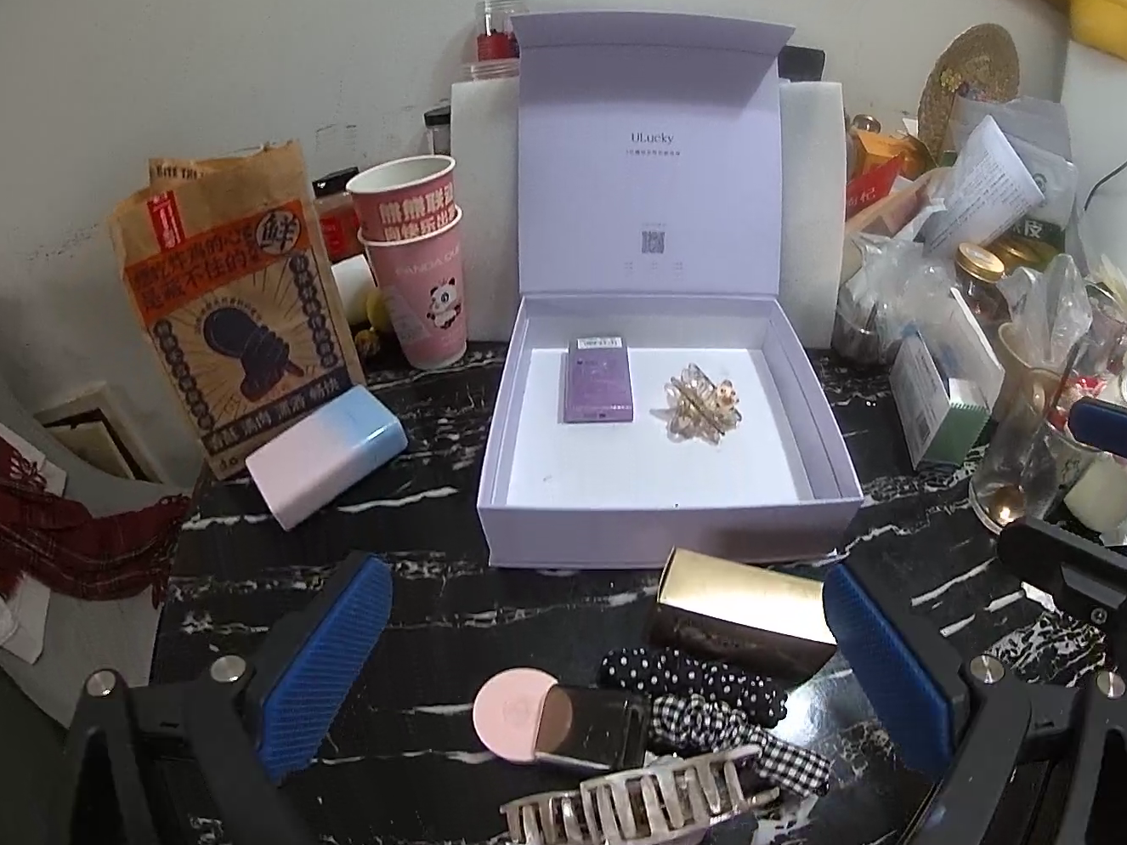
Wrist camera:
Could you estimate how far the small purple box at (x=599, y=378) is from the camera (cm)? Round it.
It's roughly 42 cm from the lens.
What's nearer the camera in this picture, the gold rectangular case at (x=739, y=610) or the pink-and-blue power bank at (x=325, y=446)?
The gold rectangular case is closest.
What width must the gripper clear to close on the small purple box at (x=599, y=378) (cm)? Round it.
Somewhere near 5 cm.
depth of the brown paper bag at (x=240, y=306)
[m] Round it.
The depth is 0.30 m.
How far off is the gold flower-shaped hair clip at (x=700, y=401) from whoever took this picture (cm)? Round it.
About 38 cm.
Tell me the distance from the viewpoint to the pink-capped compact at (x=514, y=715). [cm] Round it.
The camera is 22 cm from the pink-capped compact at (x=514, y=715).
